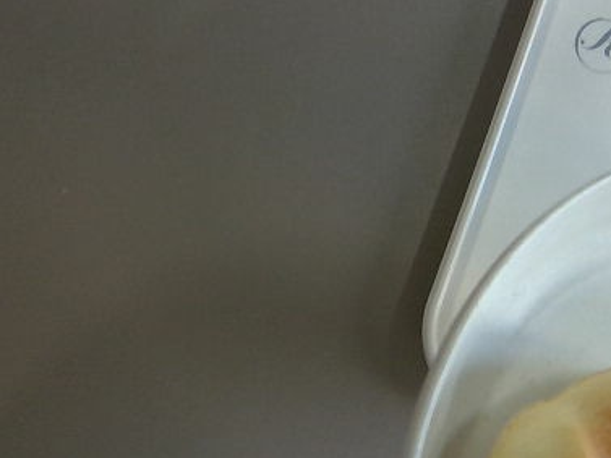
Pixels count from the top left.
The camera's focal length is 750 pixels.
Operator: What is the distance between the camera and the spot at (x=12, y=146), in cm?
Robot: It's 25.7 cm away.
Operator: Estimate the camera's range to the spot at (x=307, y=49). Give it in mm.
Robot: 291 mm or so.
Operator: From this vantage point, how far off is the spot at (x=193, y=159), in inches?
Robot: I'd say 10.9 in.
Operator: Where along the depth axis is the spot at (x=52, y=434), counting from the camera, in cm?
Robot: 25.8 cm, roughly.
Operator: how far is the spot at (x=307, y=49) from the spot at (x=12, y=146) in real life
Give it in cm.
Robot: Estimated: 11.3 cm.
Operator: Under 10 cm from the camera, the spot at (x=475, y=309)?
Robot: nope
